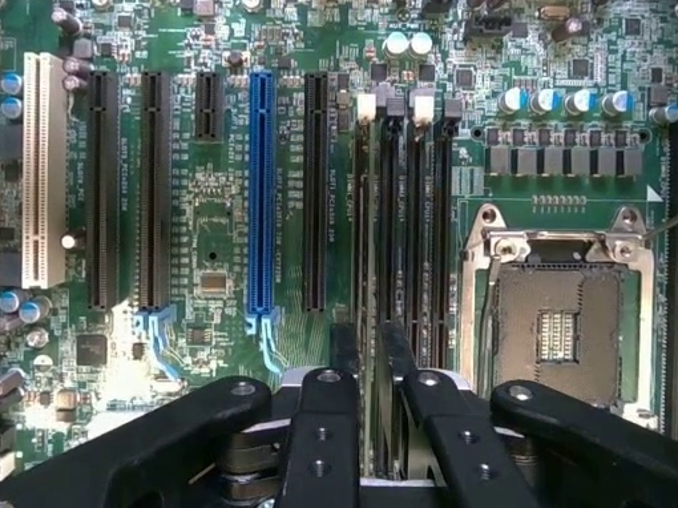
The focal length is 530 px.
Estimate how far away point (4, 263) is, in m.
0.195
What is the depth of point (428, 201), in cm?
20.1
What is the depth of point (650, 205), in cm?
20.3
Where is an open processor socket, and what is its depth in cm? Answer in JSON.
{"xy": [557, 329], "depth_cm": 20.2}
